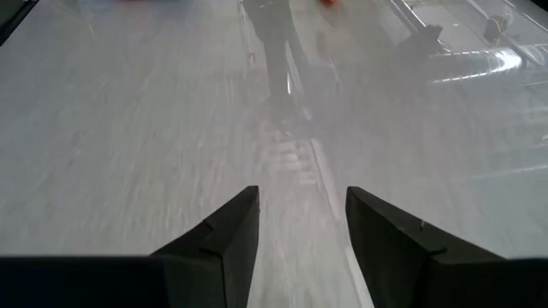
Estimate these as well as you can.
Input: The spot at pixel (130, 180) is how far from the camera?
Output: 22.8cm
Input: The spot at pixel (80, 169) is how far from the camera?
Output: 23.5cm
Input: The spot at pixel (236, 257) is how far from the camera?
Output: 7.2cm
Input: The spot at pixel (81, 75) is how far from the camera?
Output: 31.1cm
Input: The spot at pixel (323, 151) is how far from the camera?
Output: 24.5cm
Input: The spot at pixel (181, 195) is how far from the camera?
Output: 21.9cm
